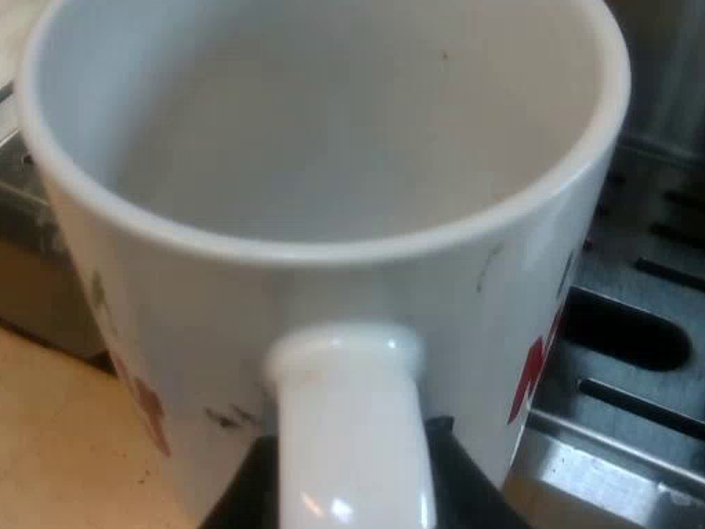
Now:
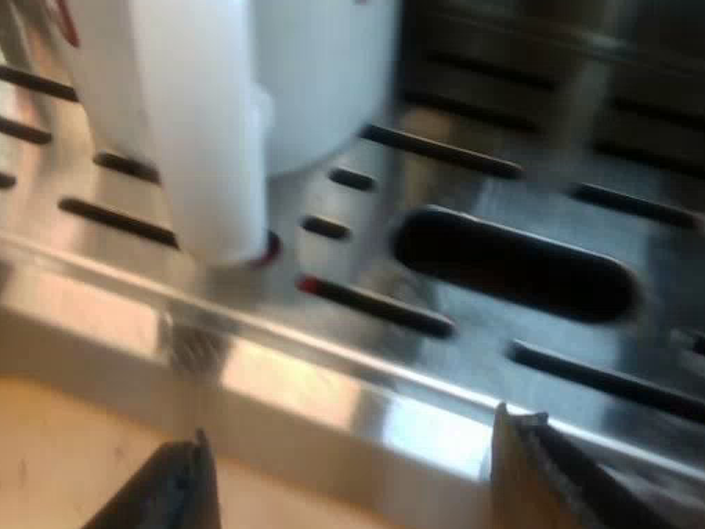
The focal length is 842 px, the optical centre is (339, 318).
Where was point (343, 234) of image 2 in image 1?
hidden
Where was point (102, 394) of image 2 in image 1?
hidden
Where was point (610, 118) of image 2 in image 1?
[671, 209]
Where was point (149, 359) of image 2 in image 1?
hidden
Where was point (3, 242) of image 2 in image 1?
hidden
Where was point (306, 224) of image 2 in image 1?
hidden
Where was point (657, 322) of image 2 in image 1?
[703, 372]
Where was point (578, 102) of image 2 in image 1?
[644, 196]
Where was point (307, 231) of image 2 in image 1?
hidden
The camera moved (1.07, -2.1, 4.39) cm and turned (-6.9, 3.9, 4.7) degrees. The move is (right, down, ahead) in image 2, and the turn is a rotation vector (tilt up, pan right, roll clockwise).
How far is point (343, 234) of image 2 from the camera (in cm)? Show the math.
In image 1: hidden, so can't triangulate
Depth ≈ 20.0 cm
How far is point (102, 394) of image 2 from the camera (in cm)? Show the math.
In image 1: hidden, so can't triangulate
Depth ≈ 20.8 cm
